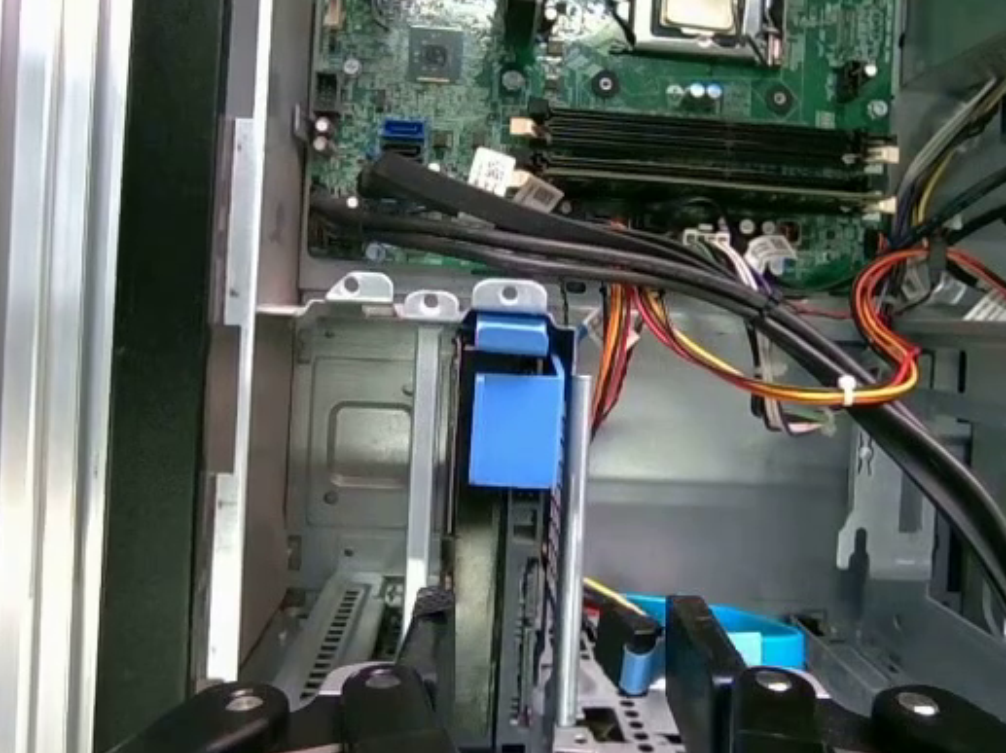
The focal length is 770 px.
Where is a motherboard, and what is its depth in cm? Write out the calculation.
Position in the image: (641, 34)
Edge pixels: (316, 39), (893, 64)
Span in the image = √((893 - 316)² + (64 - 39)²) = 578 px
True span ≈ 24.5 cm
Distance = focal length · true span / span in the image = 770 · 24.5 / 578 = 32.6 cm
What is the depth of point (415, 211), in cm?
26.2
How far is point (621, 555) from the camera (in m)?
0.34
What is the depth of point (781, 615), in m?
0.34
